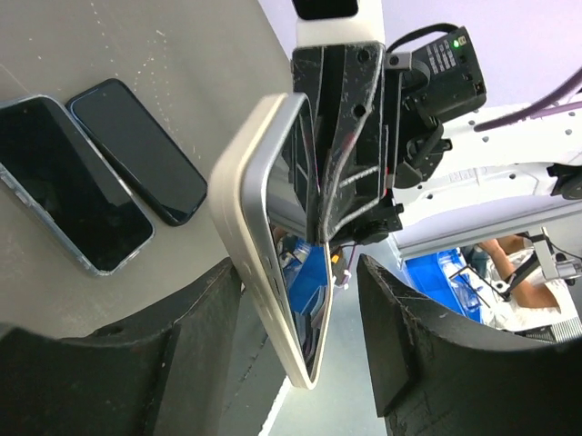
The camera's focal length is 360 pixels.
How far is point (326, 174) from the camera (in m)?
0.196
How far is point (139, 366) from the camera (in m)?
0.057
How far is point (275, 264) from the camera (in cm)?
12.6
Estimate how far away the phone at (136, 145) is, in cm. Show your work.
Real span ~ 15.1 cm
Edges: (89, 90), (193, 213)
Apparent span = sqrt((193 - 89)**2 + (213 - 90)**2) = 161 px
Distance from the camera = focal length * real span / apparent span = 360 * 15.1 / 161 = 33.8 cm
